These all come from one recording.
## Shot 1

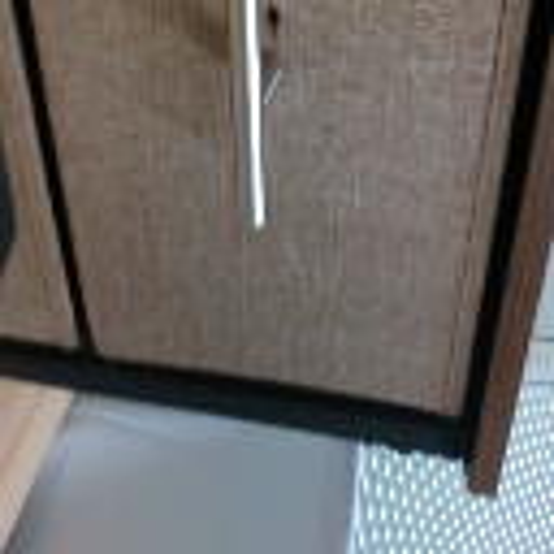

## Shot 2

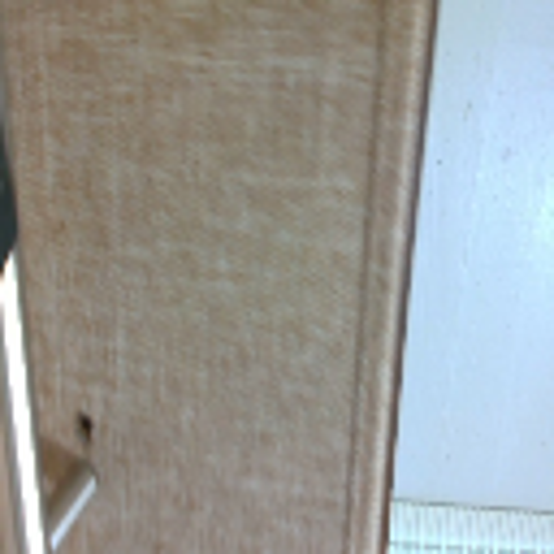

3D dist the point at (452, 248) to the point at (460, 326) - 0.066 metres
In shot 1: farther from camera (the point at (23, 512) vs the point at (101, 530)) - the point at (101, 530)
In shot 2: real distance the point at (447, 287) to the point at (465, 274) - 0.019 metres
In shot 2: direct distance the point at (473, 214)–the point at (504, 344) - 0.113 metres
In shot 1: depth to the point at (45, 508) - 0.699 metres
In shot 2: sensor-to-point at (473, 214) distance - 0.524 metres
